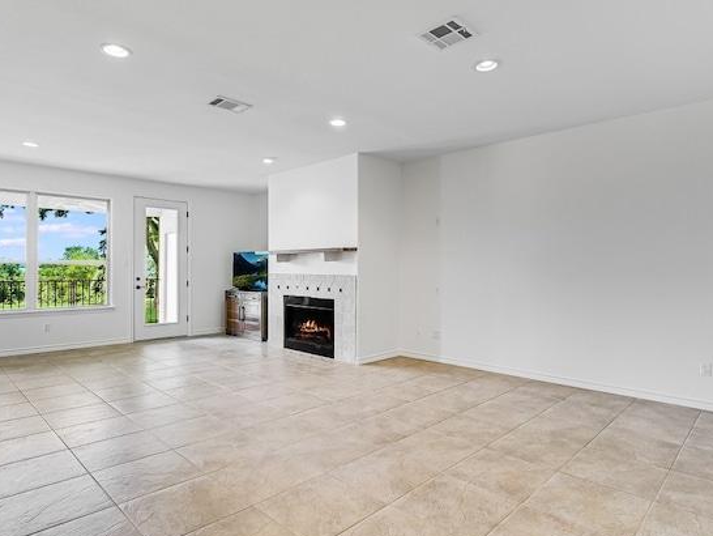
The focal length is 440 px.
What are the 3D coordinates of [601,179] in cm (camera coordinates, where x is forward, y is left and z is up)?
(459, -255, 92)

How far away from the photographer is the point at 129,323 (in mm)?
7581

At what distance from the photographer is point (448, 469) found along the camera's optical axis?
9.32ft

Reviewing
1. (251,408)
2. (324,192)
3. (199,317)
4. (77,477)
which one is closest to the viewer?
(77,477)

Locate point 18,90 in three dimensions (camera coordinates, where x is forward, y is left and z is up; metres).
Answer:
(3.76, 2.84, 1.49)

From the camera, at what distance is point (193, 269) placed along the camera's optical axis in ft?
27.6

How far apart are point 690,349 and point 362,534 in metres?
3.63

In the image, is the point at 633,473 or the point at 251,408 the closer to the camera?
the point at 633,473

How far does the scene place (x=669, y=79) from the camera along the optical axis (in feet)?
11.4

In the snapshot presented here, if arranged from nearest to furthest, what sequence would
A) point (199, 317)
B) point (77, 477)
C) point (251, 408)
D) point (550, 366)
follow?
point (77, 477), point (251, 408), point (550, 366), point (199, 317)

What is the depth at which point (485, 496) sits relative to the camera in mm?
2521

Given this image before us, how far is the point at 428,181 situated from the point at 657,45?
335 cm

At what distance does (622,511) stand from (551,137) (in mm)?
3844

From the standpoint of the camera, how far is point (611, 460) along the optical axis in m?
2.98

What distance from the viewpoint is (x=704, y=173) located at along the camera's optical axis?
3991mm

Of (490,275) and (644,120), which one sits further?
(490,275)

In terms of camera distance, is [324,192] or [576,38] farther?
[324,192]

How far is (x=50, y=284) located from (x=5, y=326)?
0.80 metres

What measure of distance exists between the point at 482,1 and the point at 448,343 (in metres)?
4.25

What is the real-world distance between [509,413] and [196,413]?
274 centimetres

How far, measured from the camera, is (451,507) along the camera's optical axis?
2.41m

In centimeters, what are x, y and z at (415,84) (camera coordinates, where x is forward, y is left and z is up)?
(360, -49, 150)

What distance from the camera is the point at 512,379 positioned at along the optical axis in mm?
5060
